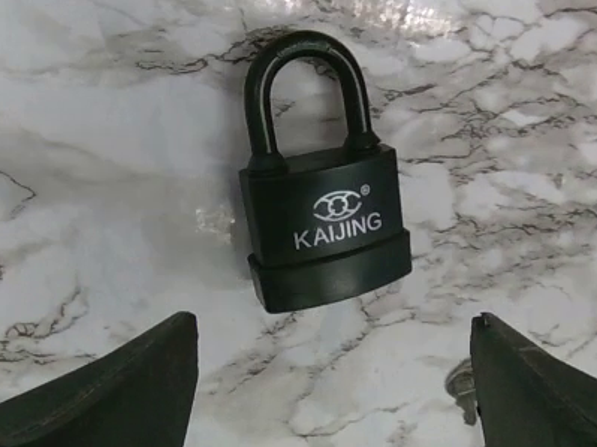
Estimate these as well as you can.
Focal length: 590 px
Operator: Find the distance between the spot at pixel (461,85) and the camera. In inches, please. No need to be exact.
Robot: 9 in.
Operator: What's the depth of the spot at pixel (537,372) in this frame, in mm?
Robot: 96 mm.
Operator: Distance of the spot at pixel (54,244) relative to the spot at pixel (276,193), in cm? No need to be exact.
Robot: 7 cm.
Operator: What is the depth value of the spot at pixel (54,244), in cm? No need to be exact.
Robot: 20 cm.
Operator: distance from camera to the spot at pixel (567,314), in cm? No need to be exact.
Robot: 29 cm.
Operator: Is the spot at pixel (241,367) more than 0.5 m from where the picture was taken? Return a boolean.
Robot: False
